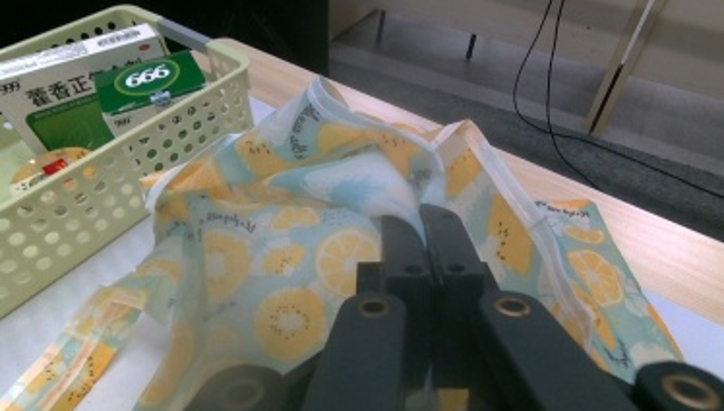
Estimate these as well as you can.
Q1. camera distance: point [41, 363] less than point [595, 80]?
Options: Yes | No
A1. Yes

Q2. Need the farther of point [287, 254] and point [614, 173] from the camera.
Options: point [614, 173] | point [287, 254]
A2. point [614, 173]

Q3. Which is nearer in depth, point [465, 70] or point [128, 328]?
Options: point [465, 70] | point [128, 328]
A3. point [128, 328]

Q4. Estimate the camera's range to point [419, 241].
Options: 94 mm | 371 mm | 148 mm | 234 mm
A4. 94 mm

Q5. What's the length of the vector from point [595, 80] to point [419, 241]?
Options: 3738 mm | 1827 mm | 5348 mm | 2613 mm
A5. 1827 mm

